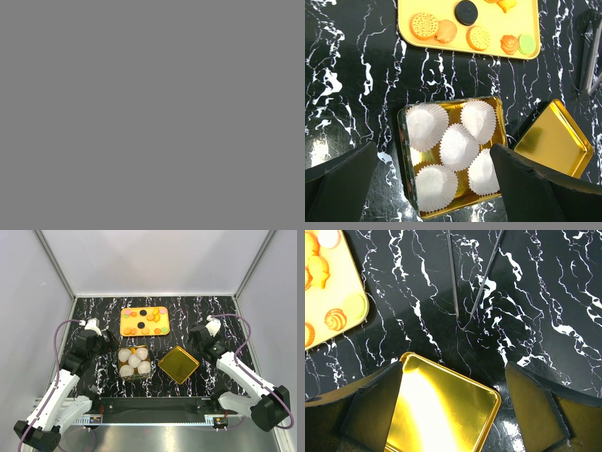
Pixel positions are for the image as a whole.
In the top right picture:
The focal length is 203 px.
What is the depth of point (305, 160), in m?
0.29
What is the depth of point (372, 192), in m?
0.32
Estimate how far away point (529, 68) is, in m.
0.44
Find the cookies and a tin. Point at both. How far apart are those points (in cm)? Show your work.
Cookies: pixel (424, 25), depth ≈ 34.2 cm
Tin: pixel (404, 151), depth ≈ 31.6 cm
Difference in the image plane ≈ 21.2 cm
Depth difference = 34.2 - 31.6 = 2.6 cm
Straight-line distance = √(difference in the image plane² + depth difference²) = √(21.2² + 2.6²) = 21.4 cm
